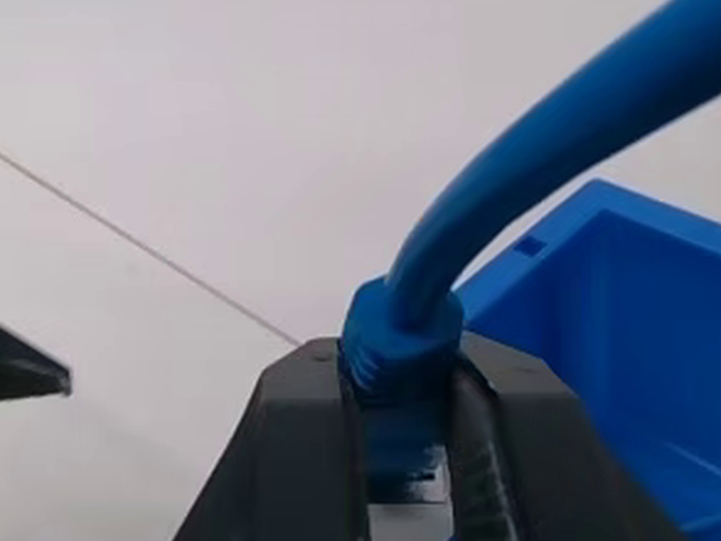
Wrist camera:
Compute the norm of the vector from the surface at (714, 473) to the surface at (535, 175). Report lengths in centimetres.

22.4 cm.

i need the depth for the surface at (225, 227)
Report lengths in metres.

0.429 m.

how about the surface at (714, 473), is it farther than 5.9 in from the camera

Yes.

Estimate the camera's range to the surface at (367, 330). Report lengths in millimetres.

87 mm.

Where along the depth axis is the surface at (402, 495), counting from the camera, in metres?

0.101 m.

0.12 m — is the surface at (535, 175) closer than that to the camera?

Yes.

